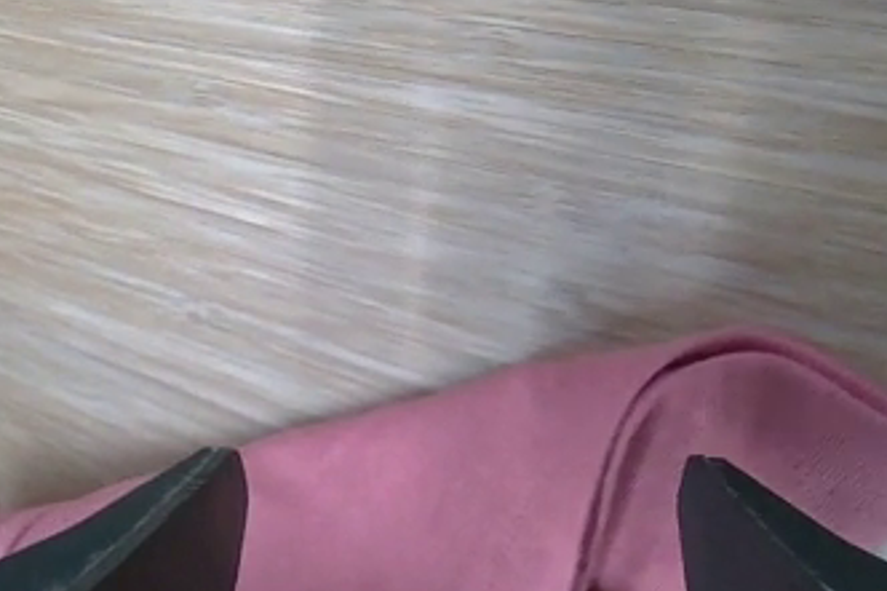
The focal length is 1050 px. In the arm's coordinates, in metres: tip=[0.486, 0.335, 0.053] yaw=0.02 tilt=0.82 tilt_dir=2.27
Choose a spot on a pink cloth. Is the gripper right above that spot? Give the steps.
Pink cloth: pixel (484, 496)
Spot straight below the gripper: (544, 424)
Error right in the picture ≈ -0.010 m
Error up in the picture ≈ -0.015 m
Picture right, in the arm's axes = (cos(yaw), sin(yaw)) = (cos(0.02), sin(0.02)) = (1.000, 0.020)
Picture up, in the arm's axes = (-sin(yaw), cos(yaw)) = (-0.020, 1.000)
Move = error right · picture right + error up · picture up = -0.010 · (1.000, 0.020) + (-0.015) · (-0.020, 1.000) = (-0.010, -0.015) m
Target = tip + move = (0.486, 0.335) + (-0.010, -0.015) = (0.476, 0.320) m
Length of the move = √((-0.010)² + (-0.015)²) = 0.018 m
Lined up (within 0.02 m)? 0.018 < 0.02, so yes
